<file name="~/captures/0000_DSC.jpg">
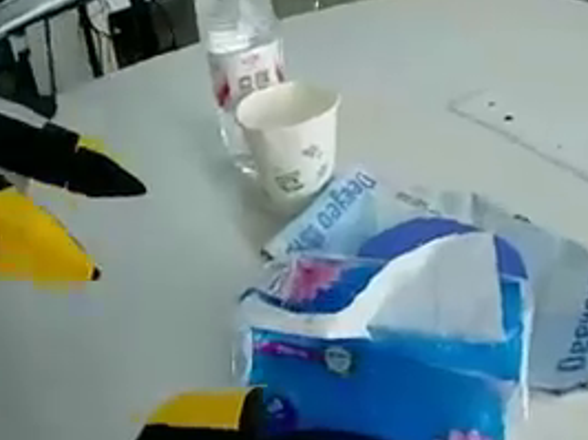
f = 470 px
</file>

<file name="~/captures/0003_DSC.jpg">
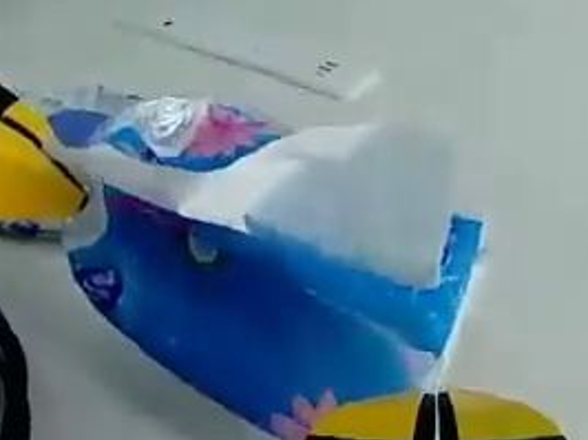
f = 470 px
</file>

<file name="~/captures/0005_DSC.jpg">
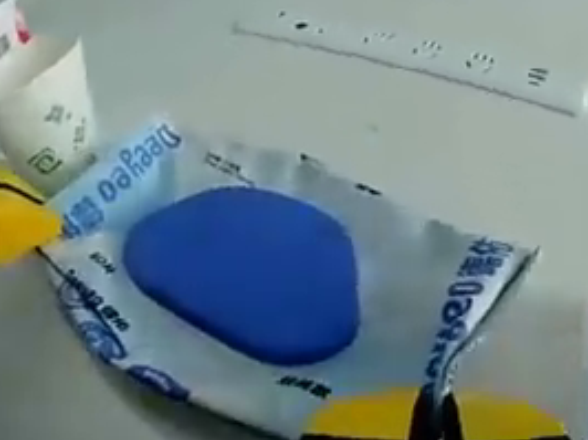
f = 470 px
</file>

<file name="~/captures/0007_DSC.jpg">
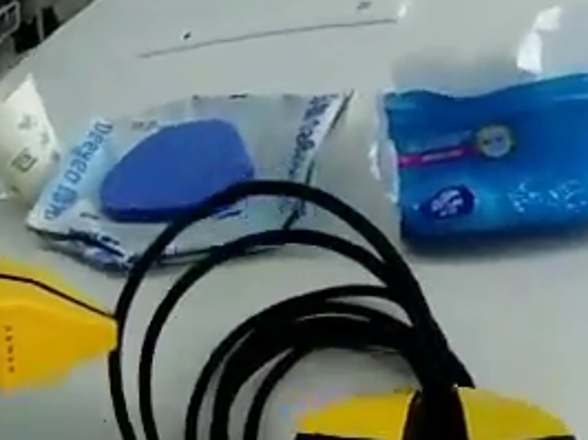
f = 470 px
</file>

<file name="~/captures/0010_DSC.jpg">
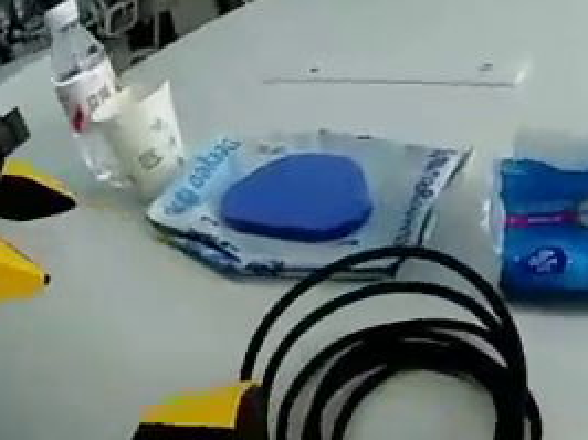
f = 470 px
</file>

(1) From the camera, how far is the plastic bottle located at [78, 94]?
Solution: Its depth is about 385 mm.
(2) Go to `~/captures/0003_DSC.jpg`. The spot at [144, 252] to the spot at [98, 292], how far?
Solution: About 28 mm.
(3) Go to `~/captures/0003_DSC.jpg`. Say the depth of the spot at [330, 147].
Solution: It's 134 mm away.
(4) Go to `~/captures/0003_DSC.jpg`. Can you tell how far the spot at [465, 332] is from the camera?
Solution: It's 212 mm away.
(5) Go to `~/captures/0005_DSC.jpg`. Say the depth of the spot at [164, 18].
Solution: Around 446 mm.
